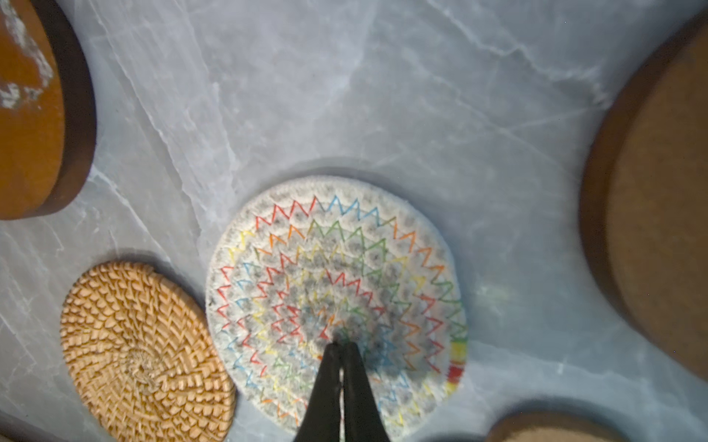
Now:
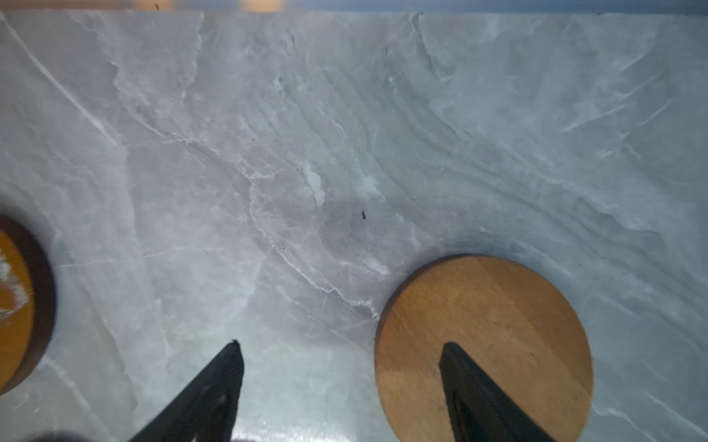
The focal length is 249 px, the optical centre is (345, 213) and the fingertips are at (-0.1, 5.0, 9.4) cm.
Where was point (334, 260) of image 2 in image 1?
out of view
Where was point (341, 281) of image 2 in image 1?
[536, 30]
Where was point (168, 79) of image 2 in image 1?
out of view
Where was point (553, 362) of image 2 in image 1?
out of view
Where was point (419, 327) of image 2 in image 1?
out of view
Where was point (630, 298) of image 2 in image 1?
out of view
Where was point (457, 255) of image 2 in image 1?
out of view
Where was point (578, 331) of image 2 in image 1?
out of view
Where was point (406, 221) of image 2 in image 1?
out of view
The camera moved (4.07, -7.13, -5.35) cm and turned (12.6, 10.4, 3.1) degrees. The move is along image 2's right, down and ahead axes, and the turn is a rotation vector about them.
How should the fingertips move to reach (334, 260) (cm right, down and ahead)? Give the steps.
Match in image 1: out of view, so can't triangulate
Depth ≈ 14.4 cm
Right of the camera ≈ -0.7 cm
Down from the camera ≈ 2.5 cm
From the fingertips = (right, down, depth) − fingertips = (-0.7, 2.5, 14.4) − (-0.1, 5.0, 9.4) = (-0.6, -2.5, 5.0) cm
Would closing now pinch that exact spot? no
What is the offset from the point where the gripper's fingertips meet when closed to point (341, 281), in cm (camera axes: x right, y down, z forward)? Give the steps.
Match in image 1: (536, 30)
Lens distortion: small
With the camera's turn undone = (536, 30) rotated by (-12.6, -10.4, -3.1) degrees = (449, 110)
Shift in y = 110 − 281 = -171 px
Pixels from centre = 110 − 213 = -103 px
Depth = (focal length × move down − pixels from centre × move ahead) ÷ shift = (249 × (-7.13) − (-103) × (-5.35)) ÷ (-171) = (-1775.37 − 551.05) ÷ (-171) = -2326.42 ÷ (-171) = 13.6 cm
Right of the camera ≈ -0.2 cm
Down from the camera ≈ 3.5 cm
From the fingertips = (right, down, depth) − fingertips = (-0.2, 3.5, 13.6) − (-0.1, 5.0, 9.4) = (-0.1, -1.5, 4.2) cm
Would closing now pinch that exact spot? no
